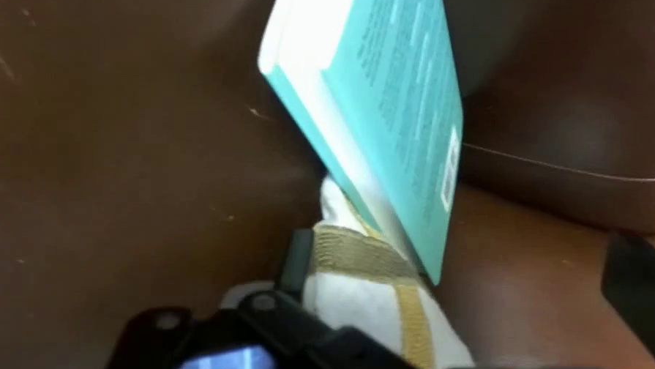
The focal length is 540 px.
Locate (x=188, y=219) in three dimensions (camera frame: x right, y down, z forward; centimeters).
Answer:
(-5.0, 1.3, 19.9)

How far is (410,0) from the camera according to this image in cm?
25.9

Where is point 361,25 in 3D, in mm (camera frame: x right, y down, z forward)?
(13, -60, 203)

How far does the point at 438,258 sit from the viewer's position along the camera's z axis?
14.08 inches

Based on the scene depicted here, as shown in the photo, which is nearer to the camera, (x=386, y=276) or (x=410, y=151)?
(x=386, y=276)

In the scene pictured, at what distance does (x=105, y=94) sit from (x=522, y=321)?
0.421 m

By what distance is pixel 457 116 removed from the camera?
0.405 m

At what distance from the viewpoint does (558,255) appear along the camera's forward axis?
0.511 m

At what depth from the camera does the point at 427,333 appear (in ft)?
0.778

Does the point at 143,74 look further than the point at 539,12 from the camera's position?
No

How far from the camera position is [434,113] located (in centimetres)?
32.8

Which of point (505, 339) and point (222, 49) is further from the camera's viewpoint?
point (505, 339)

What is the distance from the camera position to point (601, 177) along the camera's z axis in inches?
17.57

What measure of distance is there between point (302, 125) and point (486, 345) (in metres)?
0.341

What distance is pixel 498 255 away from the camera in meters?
0.513

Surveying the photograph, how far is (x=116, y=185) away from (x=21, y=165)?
1.16 inches

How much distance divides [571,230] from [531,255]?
57mm

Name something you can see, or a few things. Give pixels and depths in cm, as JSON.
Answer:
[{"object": "book", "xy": [400, 83], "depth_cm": 25.7}]
